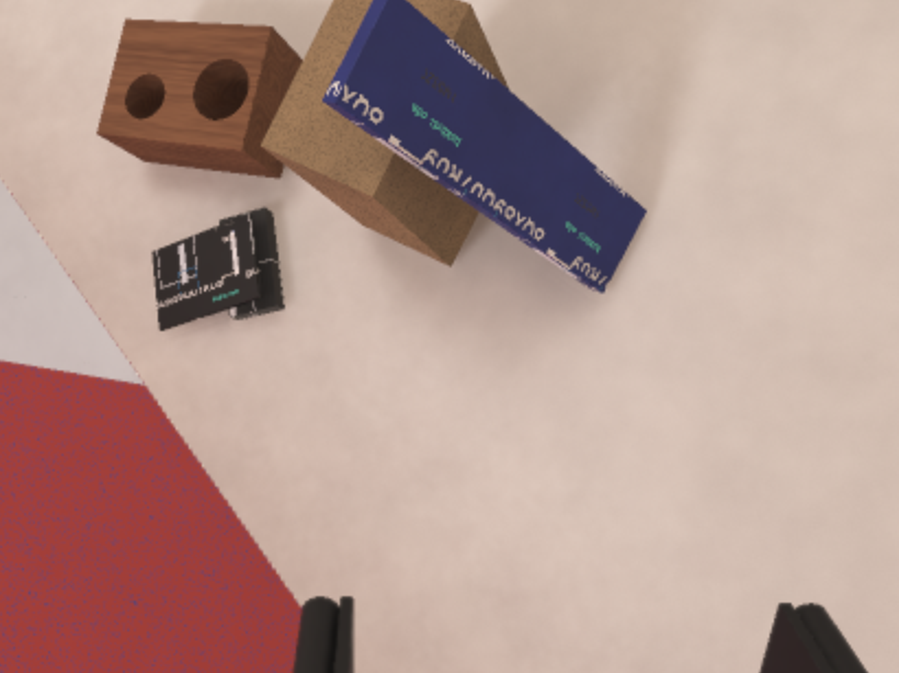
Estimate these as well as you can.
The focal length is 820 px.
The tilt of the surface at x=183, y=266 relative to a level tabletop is 11°.
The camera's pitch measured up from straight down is 18°.
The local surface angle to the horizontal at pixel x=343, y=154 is 0°.
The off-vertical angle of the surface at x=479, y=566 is 90°.
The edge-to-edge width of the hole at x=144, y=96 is 3.2 cm.
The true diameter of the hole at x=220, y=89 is 4.2 cm.
